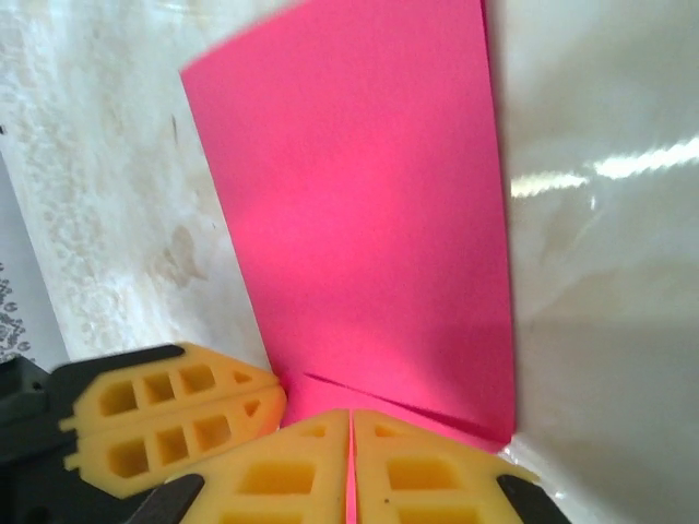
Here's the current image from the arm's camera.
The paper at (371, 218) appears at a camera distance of 10.3 centimeters.
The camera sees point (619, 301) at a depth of 6.9 centimeters.
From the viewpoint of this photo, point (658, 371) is 6.7 centimeters away.
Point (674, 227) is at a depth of 6.1 centimeters.
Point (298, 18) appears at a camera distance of 10.4 centimeters.
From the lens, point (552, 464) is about 8.5 centimeters away.
